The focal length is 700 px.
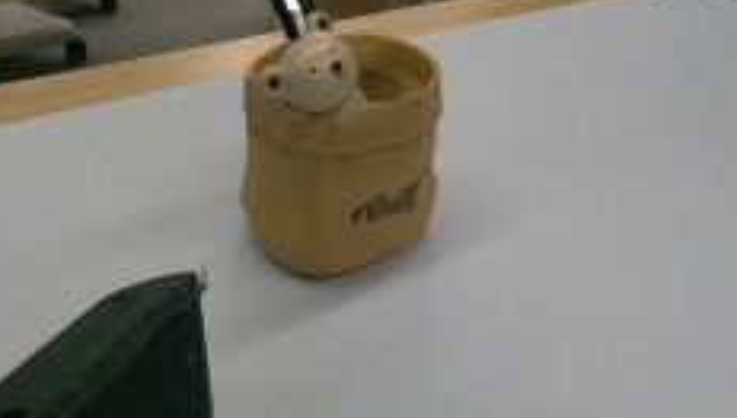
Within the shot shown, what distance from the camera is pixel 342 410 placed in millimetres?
240

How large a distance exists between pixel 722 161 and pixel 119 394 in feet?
1.27

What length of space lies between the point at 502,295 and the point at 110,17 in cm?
207.6

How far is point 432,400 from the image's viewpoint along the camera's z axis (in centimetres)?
24.3

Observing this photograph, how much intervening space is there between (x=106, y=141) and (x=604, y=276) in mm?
264

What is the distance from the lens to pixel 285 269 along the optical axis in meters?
0.30

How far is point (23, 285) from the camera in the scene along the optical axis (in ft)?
0.96

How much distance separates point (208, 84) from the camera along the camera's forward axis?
440mm

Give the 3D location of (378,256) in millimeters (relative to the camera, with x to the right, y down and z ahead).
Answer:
(5, 21, 295)

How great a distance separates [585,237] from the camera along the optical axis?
0.32 m

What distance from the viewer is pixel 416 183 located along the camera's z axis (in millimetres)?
290

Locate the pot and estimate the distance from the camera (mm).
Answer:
(342,177), 268 mm

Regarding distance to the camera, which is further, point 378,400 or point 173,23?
point 173,23

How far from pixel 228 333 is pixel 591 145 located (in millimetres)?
238

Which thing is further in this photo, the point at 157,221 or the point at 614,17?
the point at 614,17

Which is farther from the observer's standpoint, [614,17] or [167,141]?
[614,17]

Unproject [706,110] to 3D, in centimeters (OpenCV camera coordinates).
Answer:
(21.8, -6.4, 43.4)

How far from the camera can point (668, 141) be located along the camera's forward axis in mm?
400
